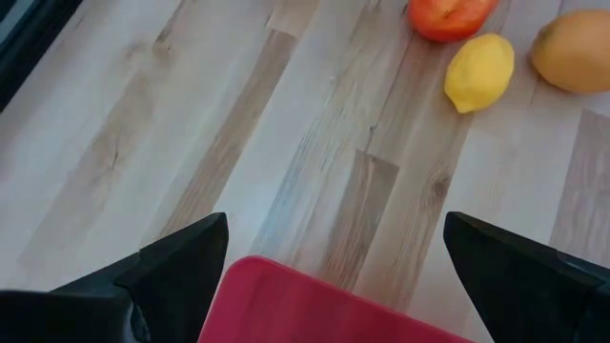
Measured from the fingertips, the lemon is 21cm away.
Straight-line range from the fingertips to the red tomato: 23cm.
